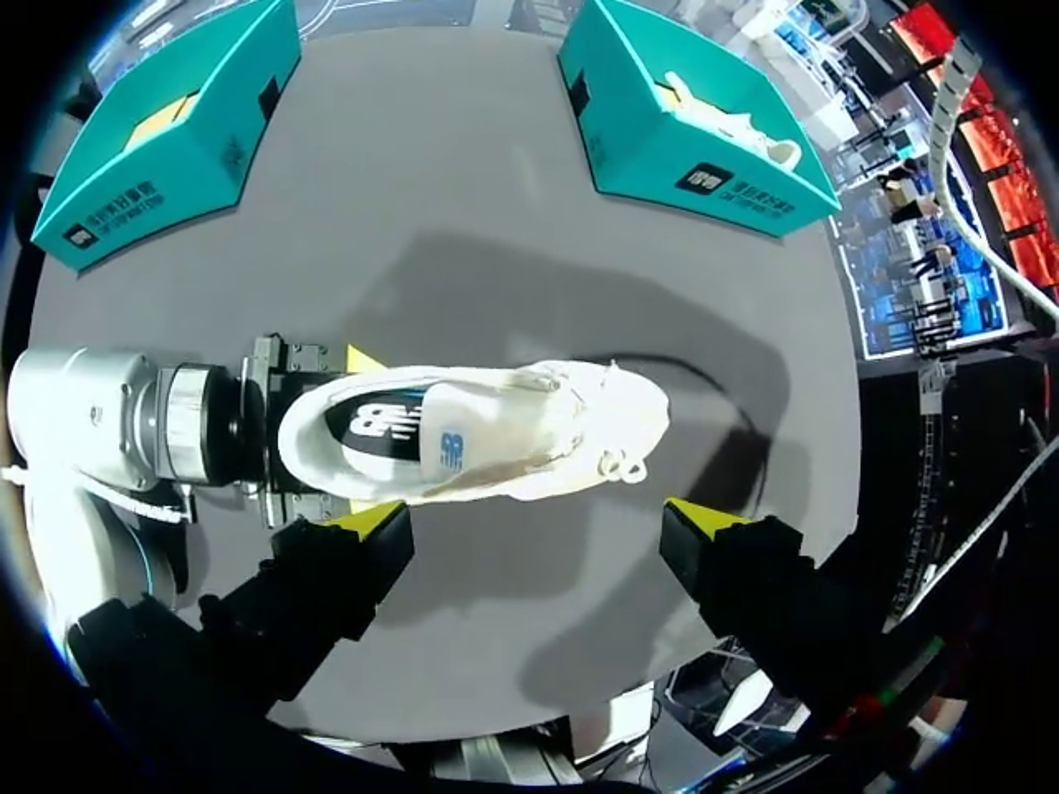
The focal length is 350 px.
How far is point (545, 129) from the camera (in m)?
0.340
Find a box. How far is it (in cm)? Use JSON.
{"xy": [649, 156], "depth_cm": 28.1}
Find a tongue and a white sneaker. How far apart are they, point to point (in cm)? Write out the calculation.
Tongue: pixel (472, 425), depth ≈ 19.9 cm
White sneaker: pixel (550, 429), depth ≈ 21.9 cm
Difference in the image plane ≈ 4.6 cm
Depth difference = 21.9 − 19.9 = 2.0 cm
Distance = √(difference in the image plane² + depth difference²) = √(4.6² + 2.0²) = 5.0 cm
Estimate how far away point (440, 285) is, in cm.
29.1
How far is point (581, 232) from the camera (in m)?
0.337
